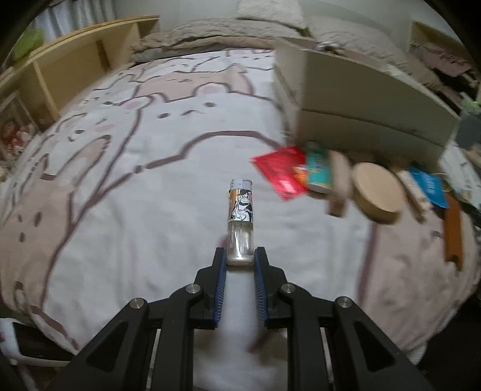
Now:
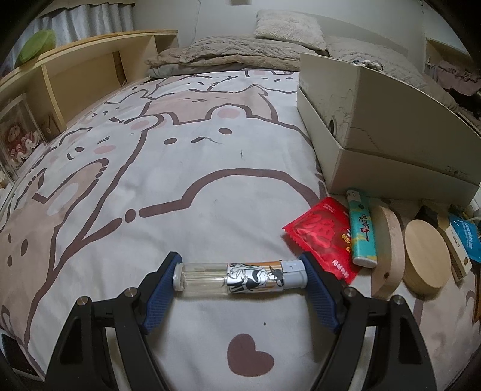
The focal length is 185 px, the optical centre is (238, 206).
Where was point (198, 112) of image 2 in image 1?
[184, 90]
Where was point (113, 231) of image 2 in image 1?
[127, 181]
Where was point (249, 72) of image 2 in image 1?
[230, 52]
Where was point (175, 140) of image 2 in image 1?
[167, 114]
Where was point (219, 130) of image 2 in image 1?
[204, 104]
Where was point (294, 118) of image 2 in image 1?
[269, 91]
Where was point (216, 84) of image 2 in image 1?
[199, 65]
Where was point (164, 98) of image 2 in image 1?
[152, 80]
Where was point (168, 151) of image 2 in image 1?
[162, 123]
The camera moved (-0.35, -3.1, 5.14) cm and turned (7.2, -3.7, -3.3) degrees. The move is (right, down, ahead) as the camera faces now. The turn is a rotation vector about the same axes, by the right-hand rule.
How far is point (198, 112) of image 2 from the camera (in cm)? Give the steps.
Match in image 1: (184, 90)
Lens distortion: too large to triangulate
Depth by eye: about 32.0 cm
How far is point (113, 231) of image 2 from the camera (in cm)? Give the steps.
Match in image 1: (127, 181)
Lens distortion: too large to triangulate
Depth by eye: about 13.0 cm
